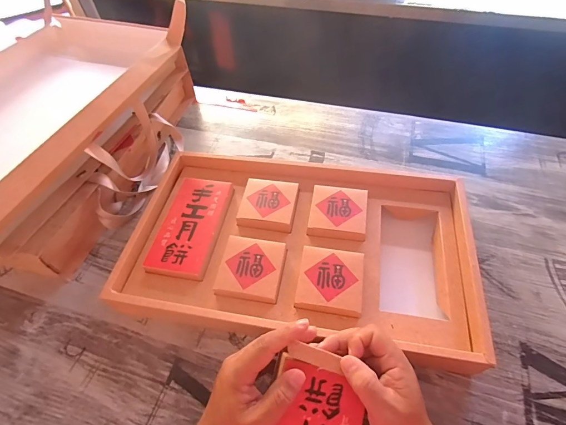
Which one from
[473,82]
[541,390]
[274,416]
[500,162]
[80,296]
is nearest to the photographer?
[274,416]

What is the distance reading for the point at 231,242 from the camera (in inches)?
18.82

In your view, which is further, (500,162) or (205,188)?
(500,162)

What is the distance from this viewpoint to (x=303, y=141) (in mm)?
680

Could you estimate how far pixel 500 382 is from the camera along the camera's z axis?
1.319 ft

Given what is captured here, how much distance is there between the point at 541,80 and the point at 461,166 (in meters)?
0.744

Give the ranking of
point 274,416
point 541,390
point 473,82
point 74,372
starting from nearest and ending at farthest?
1. point 274,416
2. point 541,390
3. point 74,372
4. point 473,82

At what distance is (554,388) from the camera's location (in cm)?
39.5

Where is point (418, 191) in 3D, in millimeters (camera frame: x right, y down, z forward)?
(216, -33, 527)

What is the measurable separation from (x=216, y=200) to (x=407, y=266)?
12.32 inches

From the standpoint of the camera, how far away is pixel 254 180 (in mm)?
553

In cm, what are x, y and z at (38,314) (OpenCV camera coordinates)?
(-35.9, 15.0, 48.7)

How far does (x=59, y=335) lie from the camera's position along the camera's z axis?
1.535ft

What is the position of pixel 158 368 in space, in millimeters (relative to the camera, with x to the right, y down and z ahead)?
(-163, 204, 434)

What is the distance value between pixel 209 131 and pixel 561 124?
44.03 inches

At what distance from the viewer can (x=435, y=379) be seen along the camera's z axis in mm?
405

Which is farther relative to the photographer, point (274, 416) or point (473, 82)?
point (473, 82)

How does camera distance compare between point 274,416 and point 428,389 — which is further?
point 428,389

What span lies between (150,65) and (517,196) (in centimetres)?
66.1

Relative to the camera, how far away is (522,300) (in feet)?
1.513

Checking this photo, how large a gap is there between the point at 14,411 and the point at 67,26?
70.7 centimetres

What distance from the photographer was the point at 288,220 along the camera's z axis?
49.7 centimetres

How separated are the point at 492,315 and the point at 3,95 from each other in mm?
891
